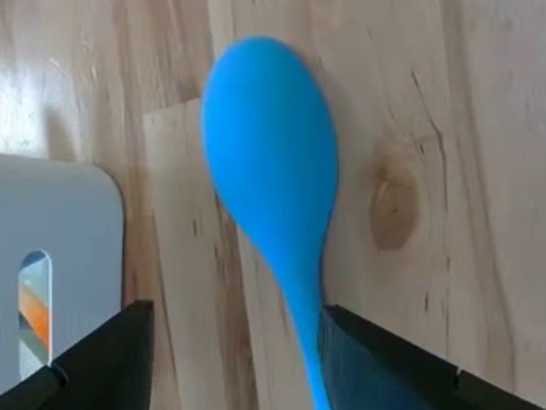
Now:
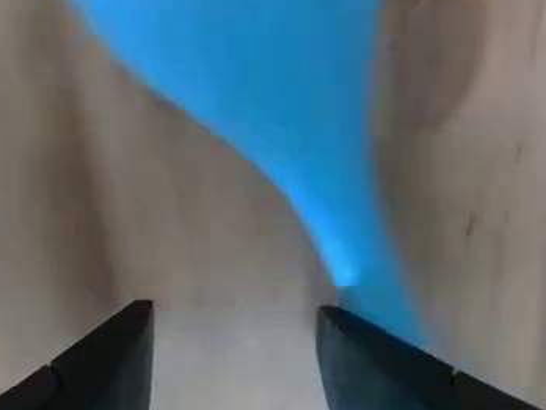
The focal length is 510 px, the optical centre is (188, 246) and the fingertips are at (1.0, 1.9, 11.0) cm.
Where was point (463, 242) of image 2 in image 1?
[421, 316]
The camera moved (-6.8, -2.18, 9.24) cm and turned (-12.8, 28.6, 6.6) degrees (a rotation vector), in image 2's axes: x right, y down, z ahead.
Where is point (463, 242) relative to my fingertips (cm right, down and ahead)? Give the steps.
Same point in image 1: (421, 316)
Lens distortion: small
With the camera's turn undone = (421, 316) rotated by (12.8, -28.6, -6.6) degrees = (151, 188)
Parallax in x = 151 - 463 = -312 px
Pixels from centre = 151 - 188 = -37 px
Depth = (focal length * move right - pixels from centre * move ahead) / parallax = (510 * (-6.8) - (-37) * 9.24) / (-312) = (-3468 - (-341.88)) / (-312) = -3126.12 / (-312) = 10.0 cm
Right of the camera = (x - centre x) * depth / focal length = (463 - 188) * 10.0 / 510 = 5.4 cm
Down from the camera = (y - centre y) * depth / focal length = (242 - 246) * 10.0 / 510 = -0.1 cm
From the fingertips = (right, down, depth) - fingertips = (5.4, -0.1, 10.0) - (1.0, 1.9, 11.0) = (4.4, -2.0, -1.0) cm
Between the fingers? no
